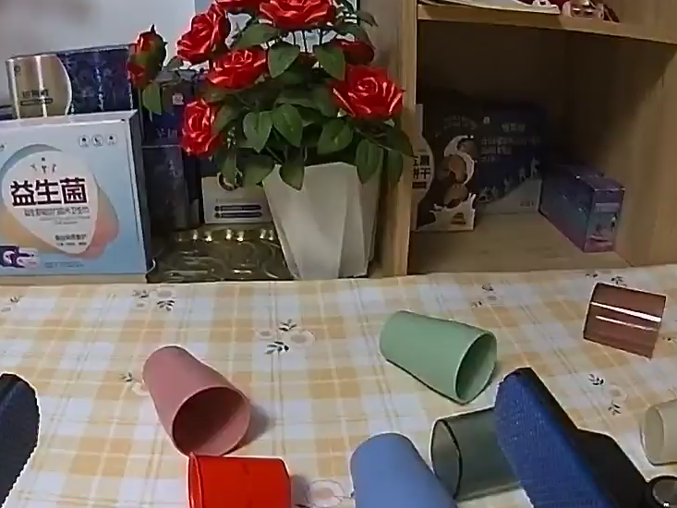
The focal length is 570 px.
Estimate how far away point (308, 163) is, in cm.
68.5
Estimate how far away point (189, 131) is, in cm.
67.9
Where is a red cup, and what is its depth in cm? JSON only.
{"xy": [233, 492], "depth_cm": 35.3}
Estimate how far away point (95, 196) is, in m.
0.80
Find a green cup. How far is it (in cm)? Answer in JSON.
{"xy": [449, 355], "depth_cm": 48.5}
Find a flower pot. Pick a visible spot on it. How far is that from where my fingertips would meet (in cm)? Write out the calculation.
Where the fingertips would meet: pixel (262, 360), depth ≈ 13.1 cm
Flower pot: pixel (325, 221), depth ≈ 73.0 cm
Ahead = object depth - fingertip depth = 73.0 - 13.1 = 59.9 cm
Right of the fingertips ≈ 8.0 cm
Down from the fingertips ≈ -2.3 cm
Distance = √(ahead² + right² + down²) = √(59.9² + 8.0² + (-2.3)²) = 60.5 cm
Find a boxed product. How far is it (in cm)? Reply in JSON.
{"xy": [59, 200], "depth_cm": 79.7}
